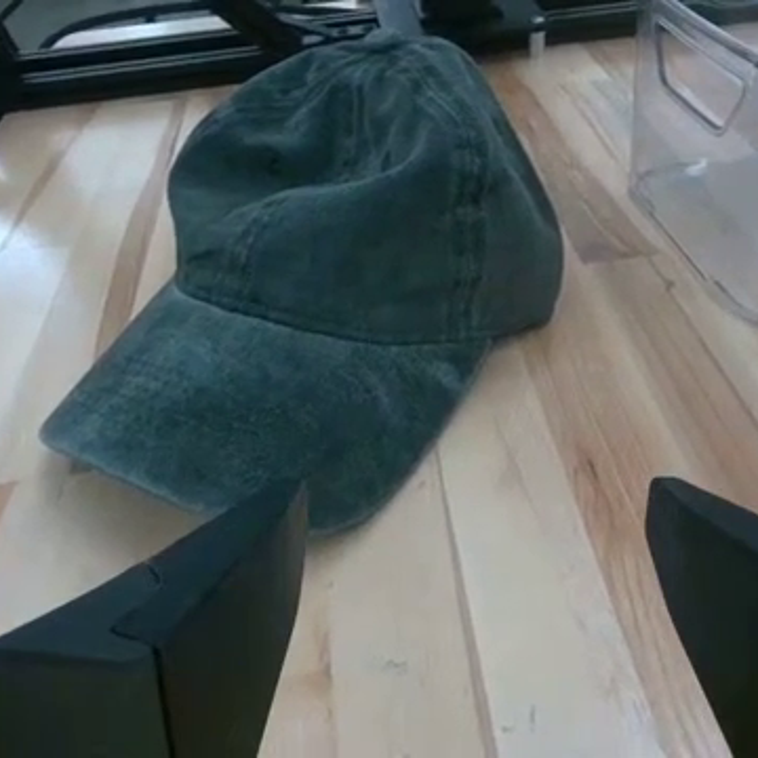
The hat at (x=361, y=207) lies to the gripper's left.
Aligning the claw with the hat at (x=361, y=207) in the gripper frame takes 3.0 centimetres to the left and 2.8 centimetres up.
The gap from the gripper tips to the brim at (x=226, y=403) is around 14.1 centimetres.
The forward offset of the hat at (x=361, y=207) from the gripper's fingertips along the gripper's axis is 16.0 centimetres.
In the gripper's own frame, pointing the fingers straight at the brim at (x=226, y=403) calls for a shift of 7.3 centimetres to the left and 3.1 centimetres down.
